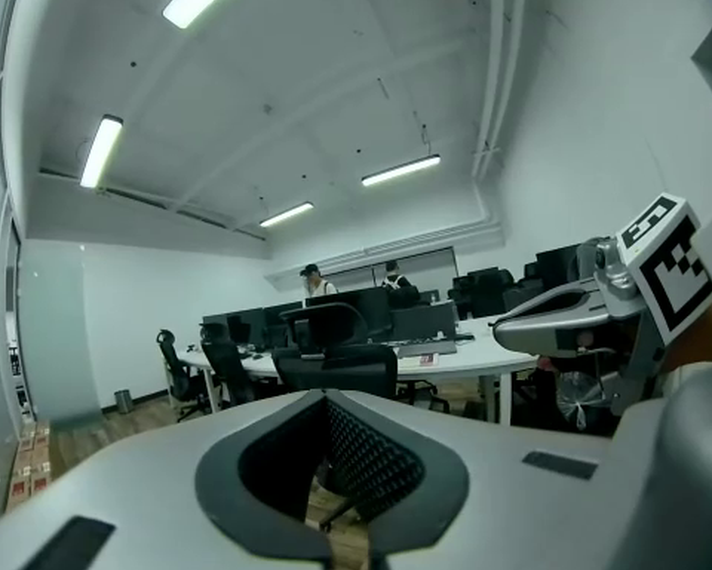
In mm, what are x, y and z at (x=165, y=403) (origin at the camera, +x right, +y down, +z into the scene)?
(-2703, 1779, 2343)

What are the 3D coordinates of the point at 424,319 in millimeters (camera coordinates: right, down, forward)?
(520, 261, 1674)

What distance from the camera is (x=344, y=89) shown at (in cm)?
204.4

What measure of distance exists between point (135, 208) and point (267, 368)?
3.958 meters

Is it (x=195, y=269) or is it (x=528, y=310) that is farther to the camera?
(x=195, y=269)

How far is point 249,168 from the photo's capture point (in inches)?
125.12

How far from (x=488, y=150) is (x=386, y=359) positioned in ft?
11.497

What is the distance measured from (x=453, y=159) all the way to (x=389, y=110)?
6.396 ft

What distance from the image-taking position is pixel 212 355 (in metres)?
1.563

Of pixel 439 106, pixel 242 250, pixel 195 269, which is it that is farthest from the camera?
pixel 242 250

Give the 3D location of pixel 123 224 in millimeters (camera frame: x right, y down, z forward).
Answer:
(-3823, -1010, 2481)

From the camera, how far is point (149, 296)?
108.99 inches

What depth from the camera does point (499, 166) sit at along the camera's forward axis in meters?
3.373

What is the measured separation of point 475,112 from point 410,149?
47.88 inches

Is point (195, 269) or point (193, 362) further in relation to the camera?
point (195, 269)

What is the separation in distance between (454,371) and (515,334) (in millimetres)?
1023

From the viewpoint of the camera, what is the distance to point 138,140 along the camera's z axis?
1.770 meters

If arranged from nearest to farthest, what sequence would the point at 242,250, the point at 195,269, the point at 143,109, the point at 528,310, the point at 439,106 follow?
the point at 528,310, the point at 143,109, the point at 439,106, the point at 195,269, the point at 242,250

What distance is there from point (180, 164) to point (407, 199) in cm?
417.8

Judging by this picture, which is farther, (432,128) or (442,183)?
(442,183)

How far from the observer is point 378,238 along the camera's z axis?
4.752 m

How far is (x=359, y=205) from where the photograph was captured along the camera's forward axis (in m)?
4.839

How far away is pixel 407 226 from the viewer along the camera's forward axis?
451.0 cm
